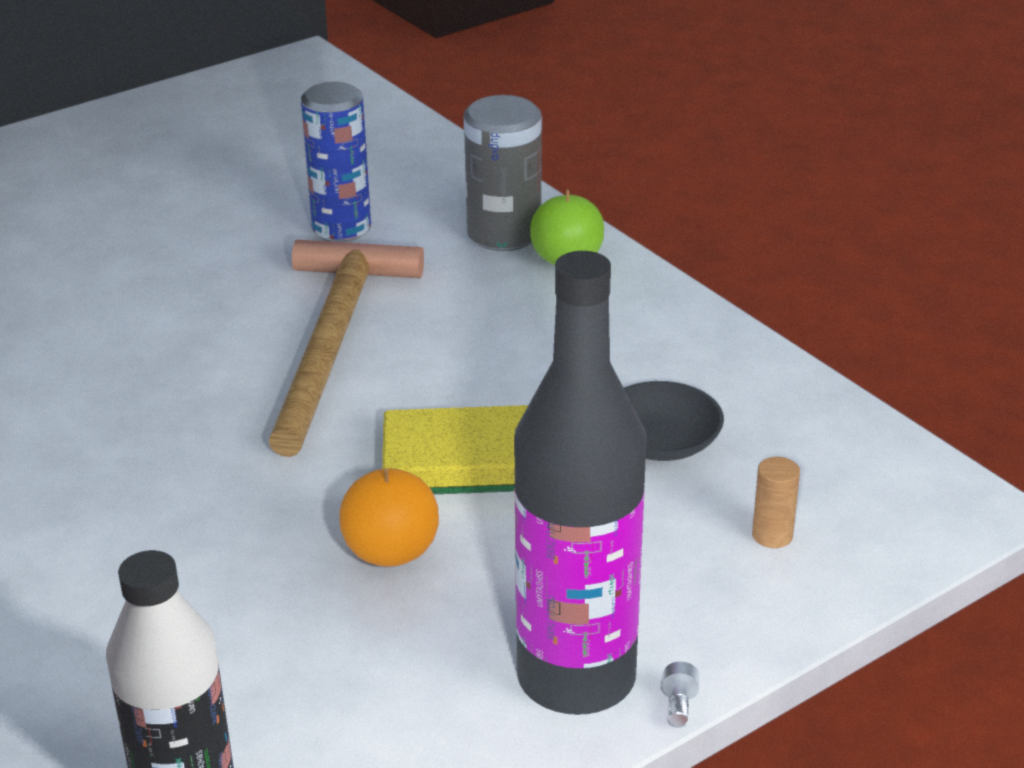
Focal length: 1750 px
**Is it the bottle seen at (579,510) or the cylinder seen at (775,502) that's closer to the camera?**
Looks like the bottle.

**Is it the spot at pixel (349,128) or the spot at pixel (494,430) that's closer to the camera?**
Looks like the spot at pixel (494,430).

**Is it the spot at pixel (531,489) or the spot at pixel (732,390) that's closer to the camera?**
Looks like the spot at pixel (531,489).

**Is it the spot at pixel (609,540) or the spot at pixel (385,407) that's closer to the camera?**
Looks like the spot at pixel (609,540).

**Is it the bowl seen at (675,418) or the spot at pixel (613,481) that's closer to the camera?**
Looks like the spot at pixel (613,481).

